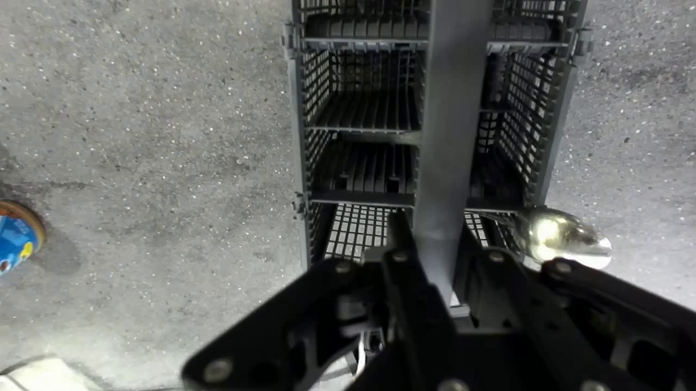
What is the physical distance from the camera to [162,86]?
1.225 feet

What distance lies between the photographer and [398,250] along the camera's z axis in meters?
0.130

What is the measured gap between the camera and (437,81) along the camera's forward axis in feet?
0.393

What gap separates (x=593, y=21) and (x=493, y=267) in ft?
0.898

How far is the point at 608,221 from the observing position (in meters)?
0.375

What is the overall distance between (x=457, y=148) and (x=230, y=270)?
0.402 m

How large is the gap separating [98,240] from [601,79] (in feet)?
1.802

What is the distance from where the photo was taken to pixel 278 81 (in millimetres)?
355

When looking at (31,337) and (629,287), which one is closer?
(629,287)

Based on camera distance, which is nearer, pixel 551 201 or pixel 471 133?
pixel 471 133

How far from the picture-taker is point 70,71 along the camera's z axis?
0.380m

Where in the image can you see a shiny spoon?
(565, 239)

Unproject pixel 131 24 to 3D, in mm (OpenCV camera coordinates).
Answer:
(-193, -152, 350)

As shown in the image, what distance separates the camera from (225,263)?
47.0cm

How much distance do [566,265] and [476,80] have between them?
2.42 inches

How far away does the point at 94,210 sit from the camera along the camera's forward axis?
460 mm

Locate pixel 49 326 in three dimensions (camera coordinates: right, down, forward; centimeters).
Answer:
(-43.9, 18.9, 58.0)

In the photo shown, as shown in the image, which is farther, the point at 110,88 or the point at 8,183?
the point at 8,183
